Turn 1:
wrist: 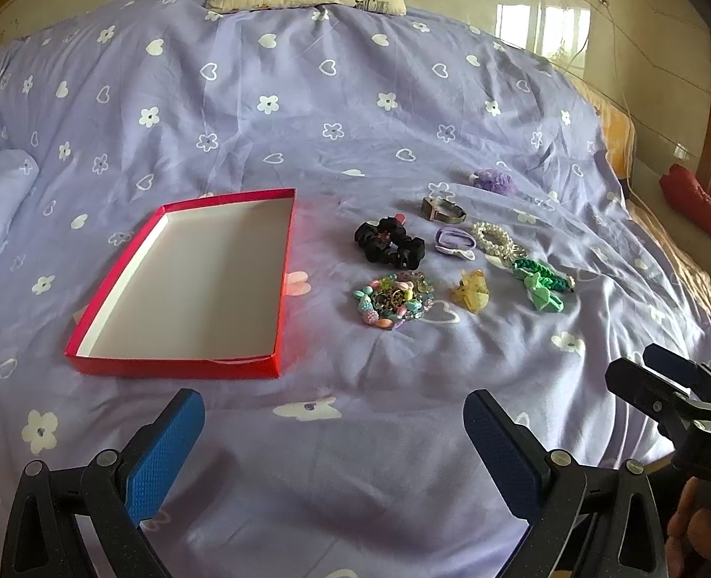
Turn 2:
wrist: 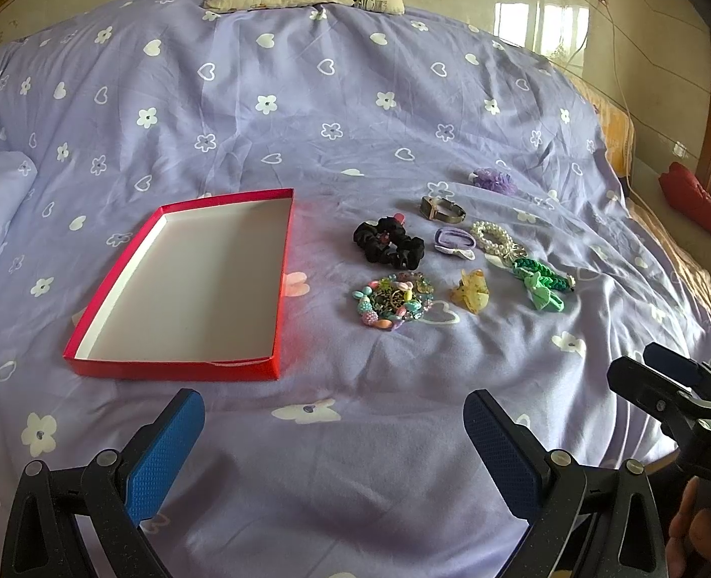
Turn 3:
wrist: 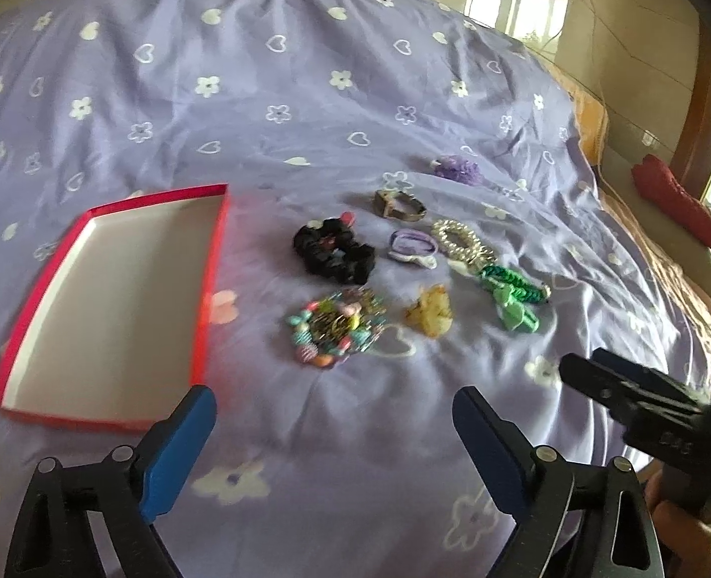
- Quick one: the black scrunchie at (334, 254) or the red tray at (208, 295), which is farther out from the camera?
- The black scrunchie.
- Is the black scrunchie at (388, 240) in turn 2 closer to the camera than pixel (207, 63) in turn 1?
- Yes.
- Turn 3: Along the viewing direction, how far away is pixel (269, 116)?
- 46.3 cm.
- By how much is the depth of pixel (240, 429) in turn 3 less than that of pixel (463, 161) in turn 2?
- 39.3 cm.
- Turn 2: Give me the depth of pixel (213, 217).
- 39.9 cm.
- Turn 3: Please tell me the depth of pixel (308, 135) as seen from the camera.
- 46.6 cm.
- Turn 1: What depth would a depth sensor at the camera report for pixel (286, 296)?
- 28.6 cm.
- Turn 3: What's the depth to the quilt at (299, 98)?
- 47.8 cm.
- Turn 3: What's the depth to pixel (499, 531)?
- 11.9 cm.
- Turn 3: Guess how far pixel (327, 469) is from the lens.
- 15.4 cm.
